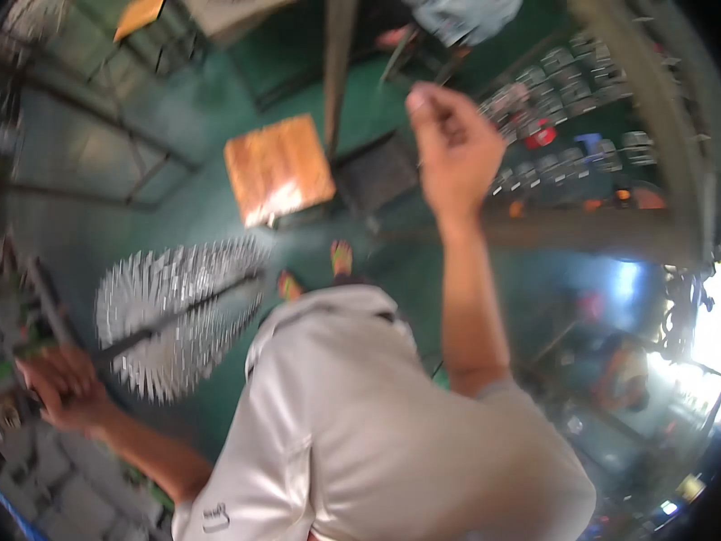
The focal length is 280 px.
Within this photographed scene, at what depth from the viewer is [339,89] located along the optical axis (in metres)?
0.492

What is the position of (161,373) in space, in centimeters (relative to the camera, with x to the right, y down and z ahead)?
(-28.5, 15.1, 30.4)

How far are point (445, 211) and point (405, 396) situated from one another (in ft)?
0.553

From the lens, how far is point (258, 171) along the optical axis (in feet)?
2.648

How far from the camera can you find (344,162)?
995 mm

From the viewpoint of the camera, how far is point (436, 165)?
224 mm

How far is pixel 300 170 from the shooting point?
825 mm

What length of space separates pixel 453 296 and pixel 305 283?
3.957 feet

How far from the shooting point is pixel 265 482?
163 mm

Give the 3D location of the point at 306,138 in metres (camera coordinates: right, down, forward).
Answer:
(-0.170, -0.425, 0.810)

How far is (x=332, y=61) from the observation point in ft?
1.236

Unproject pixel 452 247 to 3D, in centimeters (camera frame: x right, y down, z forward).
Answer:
(9.9, -2.4, 28.5)

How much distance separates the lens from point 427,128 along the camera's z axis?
0.214m

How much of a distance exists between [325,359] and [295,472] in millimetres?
139

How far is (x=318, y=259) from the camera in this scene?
4.673 feet
